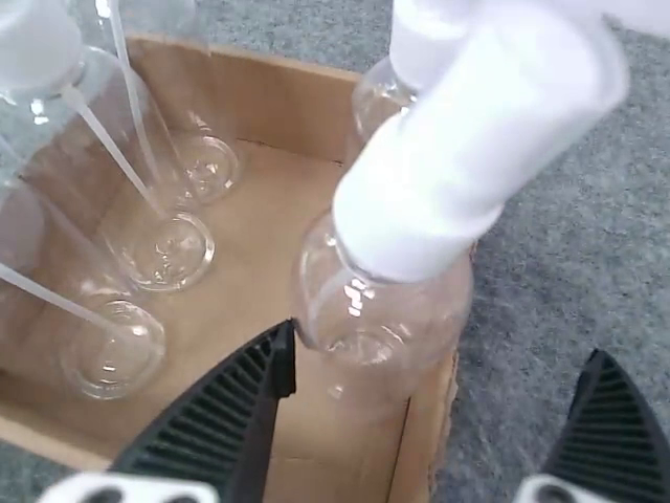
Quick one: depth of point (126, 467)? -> 7.9 centimetres.
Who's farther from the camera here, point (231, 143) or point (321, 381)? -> Point (231, 143).
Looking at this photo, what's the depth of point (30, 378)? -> 18.0 centimetres.
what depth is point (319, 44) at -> 27.4 centimetres.
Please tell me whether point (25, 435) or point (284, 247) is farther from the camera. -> Point (284, 247).
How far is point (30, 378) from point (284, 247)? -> 10.9 centimetres.
